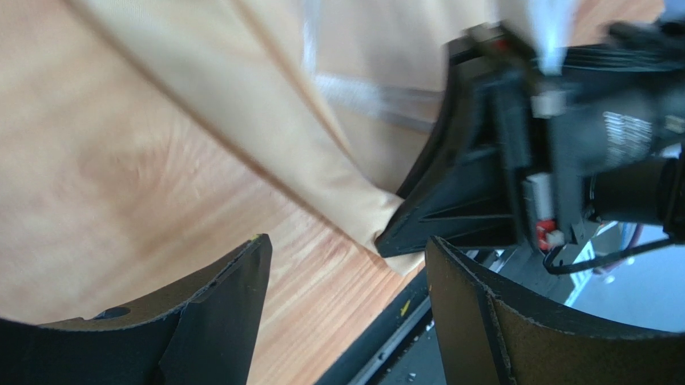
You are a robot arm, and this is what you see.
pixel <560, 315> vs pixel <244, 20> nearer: Pixel <560, 315>
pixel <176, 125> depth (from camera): 17.7cm
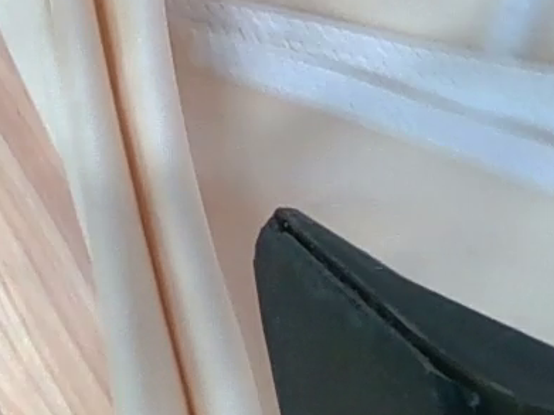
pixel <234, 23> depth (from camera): 18.8cm
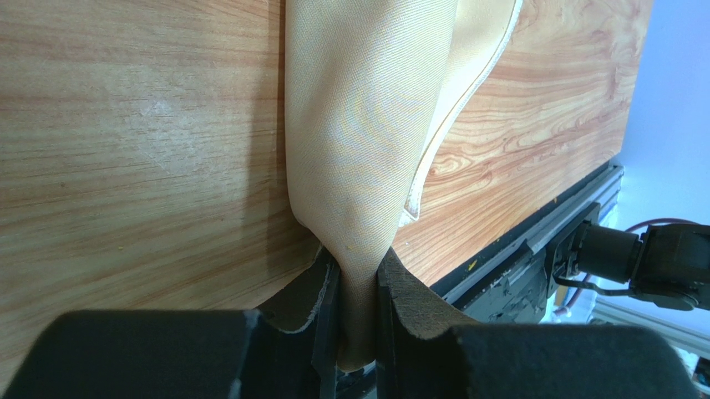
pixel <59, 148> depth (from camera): 8.2cm
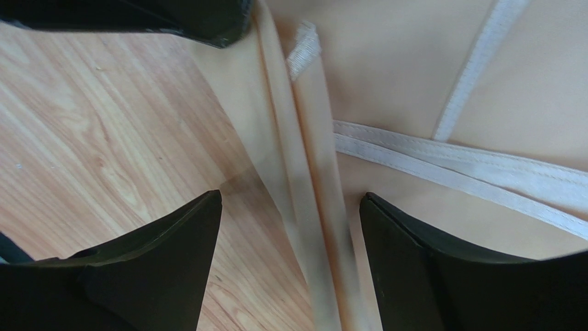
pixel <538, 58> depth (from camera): 13.7cm
